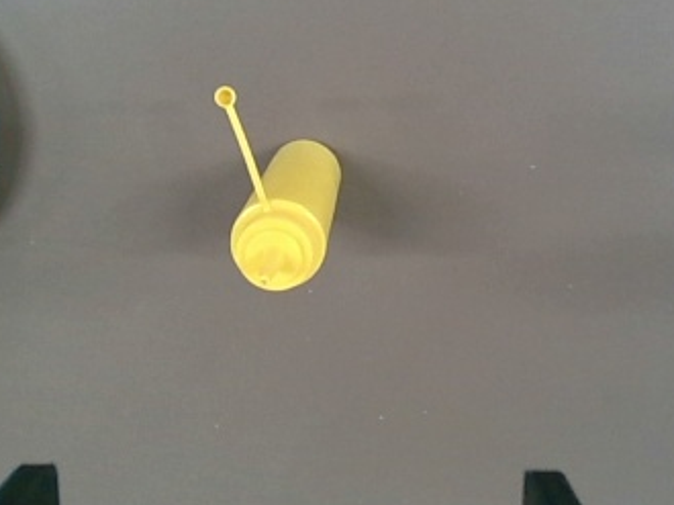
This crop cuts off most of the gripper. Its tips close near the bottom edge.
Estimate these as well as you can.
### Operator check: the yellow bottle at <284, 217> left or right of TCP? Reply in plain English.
From what I can see, left.

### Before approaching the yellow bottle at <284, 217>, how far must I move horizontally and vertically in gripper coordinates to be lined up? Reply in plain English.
Shift 1.8 centimetres left and 2.5 centimetres up.

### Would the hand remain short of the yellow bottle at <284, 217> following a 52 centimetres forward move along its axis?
no

